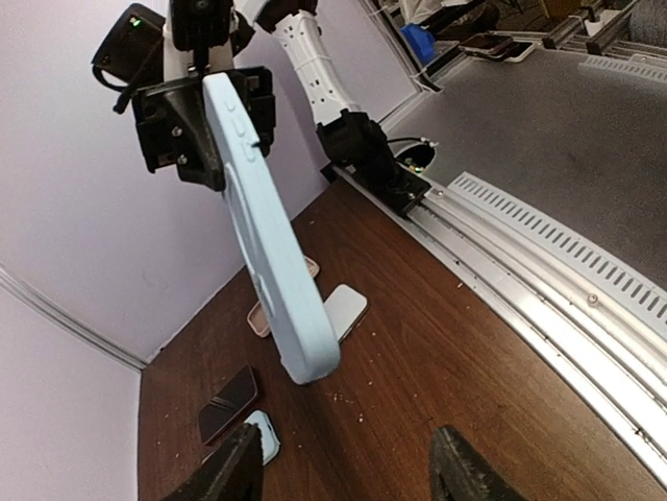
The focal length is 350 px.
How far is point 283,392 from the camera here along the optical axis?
45.6 cm

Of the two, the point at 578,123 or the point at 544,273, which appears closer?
the point at 544,273

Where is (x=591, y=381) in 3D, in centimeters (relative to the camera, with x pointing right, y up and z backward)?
(21.7, -10.5, -24.2)

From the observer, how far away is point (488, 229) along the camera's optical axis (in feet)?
1.341

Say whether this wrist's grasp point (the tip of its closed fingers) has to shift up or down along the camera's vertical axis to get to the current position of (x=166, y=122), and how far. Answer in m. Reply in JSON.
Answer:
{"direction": "up", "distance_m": 0.143}

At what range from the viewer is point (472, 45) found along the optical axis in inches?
26.51

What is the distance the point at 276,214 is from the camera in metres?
0.124

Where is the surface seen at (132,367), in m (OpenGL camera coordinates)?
(-0.570, -0.289, -0.807)

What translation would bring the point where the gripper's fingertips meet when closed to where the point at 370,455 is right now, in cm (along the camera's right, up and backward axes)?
(2.7, -15.0, -23.6)

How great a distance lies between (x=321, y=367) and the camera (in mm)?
113

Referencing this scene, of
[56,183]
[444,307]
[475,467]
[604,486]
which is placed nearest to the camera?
[475,467]

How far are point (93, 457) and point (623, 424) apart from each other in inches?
33.15

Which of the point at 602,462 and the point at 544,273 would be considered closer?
the point at 602,462

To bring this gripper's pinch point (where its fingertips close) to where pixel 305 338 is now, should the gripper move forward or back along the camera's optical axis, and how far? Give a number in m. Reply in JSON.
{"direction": "forward", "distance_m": 0.018}

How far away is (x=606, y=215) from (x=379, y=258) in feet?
1.007

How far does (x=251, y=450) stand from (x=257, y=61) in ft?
2.248

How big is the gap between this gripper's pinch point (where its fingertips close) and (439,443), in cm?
2.7

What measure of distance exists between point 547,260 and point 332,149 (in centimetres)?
33.7

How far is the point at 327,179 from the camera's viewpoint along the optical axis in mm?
756

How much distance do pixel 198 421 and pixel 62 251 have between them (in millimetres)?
507

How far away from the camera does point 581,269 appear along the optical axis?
30.3 centimetres

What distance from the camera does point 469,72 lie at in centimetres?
66.7

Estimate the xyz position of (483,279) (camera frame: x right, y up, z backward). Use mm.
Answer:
(159, -20, -378)

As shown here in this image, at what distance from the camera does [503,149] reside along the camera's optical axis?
47.1cm

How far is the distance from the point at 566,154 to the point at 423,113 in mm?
350

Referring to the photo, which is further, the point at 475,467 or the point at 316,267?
the point at 316,267

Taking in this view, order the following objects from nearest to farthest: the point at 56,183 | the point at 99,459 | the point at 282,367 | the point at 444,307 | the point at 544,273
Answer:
the point at 544,273
the point at 444,307
the point at 282,367
the point at 99,459
the point at 56,183
